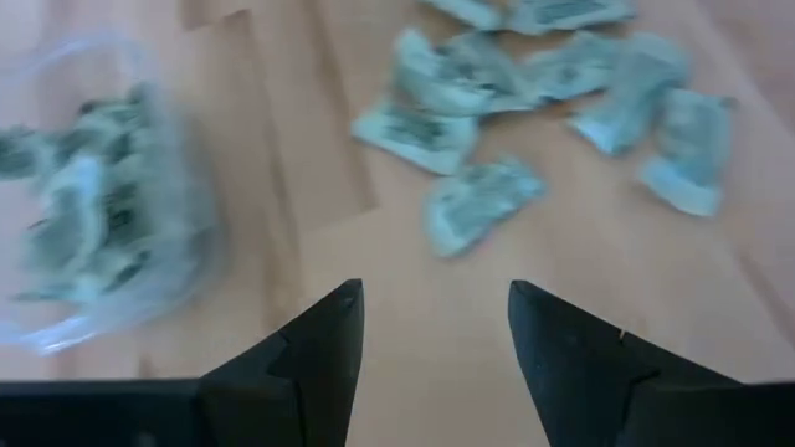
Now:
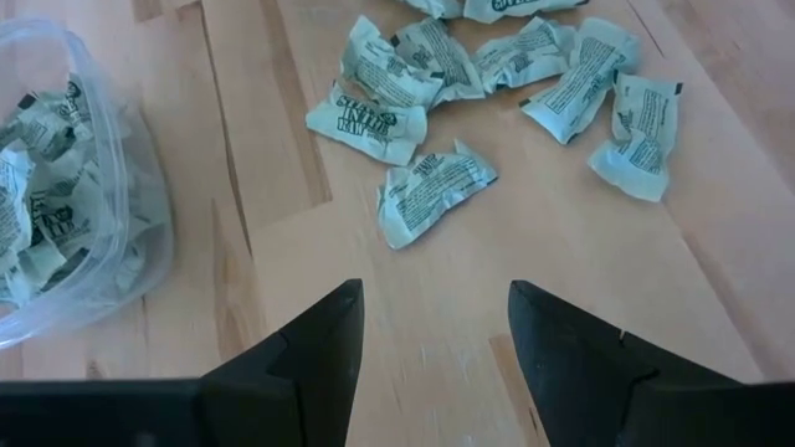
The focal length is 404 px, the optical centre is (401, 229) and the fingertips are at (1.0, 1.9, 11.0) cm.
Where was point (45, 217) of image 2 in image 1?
[109, 220]
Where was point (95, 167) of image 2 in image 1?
[154, 171]
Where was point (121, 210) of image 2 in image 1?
[180, 213]
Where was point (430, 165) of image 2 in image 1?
[478, 175]
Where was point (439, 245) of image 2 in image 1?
[486, 252]
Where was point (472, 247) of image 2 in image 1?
[520, 256]
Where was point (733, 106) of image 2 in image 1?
[785, 119]
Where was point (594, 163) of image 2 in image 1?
[645, 176]
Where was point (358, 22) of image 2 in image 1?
[405, 35]
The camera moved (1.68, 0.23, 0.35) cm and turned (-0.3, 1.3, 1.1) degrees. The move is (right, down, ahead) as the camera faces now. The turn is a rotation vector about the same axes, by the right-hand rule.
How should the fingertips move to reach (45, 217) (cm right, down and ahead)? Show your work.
In image 1: (109, 220)
Lens distortion: small
Corrected for the turn = (109, 220) rotated by (0.3, -1.3, -1.1) degrees = (95, 224)
Disparity in x = 95 - 45 = 50 px
Pixels from centre = 95 - 401 = -306 px
Depth = (focal length * move right - pixels from centre * move ahead) / disparity = (404 * 1.68 - (-306) * 0.35) / 50 = (678.72 - (-107.1)) / 50 = 785.82 / 50 = 15.7 cm
Right of the camera ~ -14.0 cm
Down from the camera ~ -0.4 cm
Offset = (right, down, depth) - fingertips = (-14.0, -0.4, 15.7) - (1.0, 1.9, 11.0) = (-15.0, -2.3, 4.7) cm
Between the fingers? no
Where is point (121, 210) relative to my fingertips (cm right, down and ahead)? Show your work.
In image 1: (180, 213)
Lens distortion: small
Corrected for the turn = (180, 213) rotated by (0.3, -1.3, -1.1) degrees = (168, 215)
Disparity in x = 168 - 121 = 47 px
Pixels from centre = 168 - 401 = -233 px
Depth = (focal length * move right - pixels from centre * move ahead) / disparity = (404 * 1.68 - (-233) * 0.35) / 47 = (678.72 - (-81.55)) / 47 = 760.27 / 47 = 16.2 cm
Right of the camera ~ -11.4 cm
Down from the camera ~ -0.8 cm
Offset = (right, down, depth) - fingertips = (-11.4, -0.8, 16.2) - (1.0, 1.9, 11.0) = (-12.4, -2.7, 5.2) cm
Between the fingers? no
